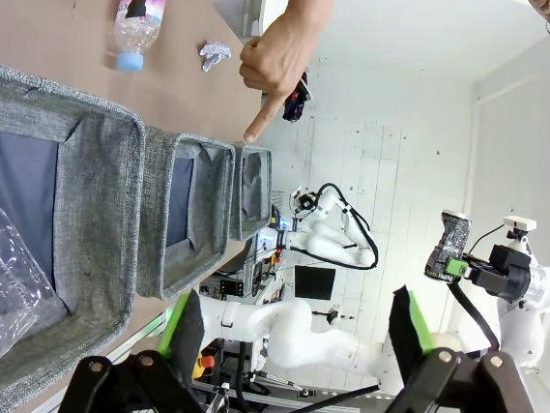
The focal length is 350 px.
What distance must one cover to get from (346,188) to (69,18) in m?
3.685

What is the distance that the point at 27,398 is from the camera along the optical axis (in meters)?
0.177

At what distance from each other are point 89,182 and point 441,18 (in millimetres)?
2828

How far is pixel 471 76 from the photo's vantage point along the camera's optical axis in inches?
128.57

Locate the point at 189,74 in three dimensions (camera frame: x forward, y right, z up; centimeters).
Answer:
(59.1, -15.4, 23.7)

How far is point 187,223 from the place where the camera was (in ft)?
2.160

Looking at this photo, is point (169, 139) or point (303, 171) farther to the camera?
point (303, 171)

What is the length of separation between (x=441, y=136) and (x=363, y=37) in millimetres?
1453

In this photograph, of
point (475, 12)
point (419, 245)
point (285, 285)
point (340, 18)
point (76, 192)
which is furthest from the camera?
point (419, 245)

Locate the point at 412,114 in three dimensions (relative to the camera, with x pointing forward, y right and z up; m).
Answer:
(3.655, 1.545, 1.036)

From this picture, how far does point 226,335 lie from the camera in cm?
96.2

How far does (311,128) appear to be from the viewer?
3836 mm

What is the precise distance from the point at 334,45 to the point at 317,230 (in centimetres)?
209.2

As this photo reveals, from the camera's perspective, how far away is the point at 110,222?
33.6cm

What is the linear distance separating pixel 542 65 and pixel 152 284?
9.863ft

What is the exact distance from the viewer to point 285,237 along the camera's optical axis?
231.7 cm

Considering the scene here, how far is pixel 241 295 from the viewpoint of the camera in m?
2.135

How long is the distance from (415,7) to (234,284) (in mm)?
2381

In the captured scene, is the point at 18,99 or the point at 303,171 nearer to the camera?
the point at 18,99

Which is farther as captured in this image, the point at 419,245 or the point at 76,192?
the point at 419,245

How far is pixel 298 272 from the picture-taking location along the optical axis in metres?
3.173

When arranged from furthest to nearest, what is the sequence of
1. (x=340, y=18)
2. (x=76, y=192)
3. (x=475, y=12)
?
(x=340, y=18), (x=475, y=12), (x=76, y=192)

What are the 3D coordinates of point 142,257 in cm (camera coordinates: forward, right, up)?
(41.3, -16.5, -6.4)
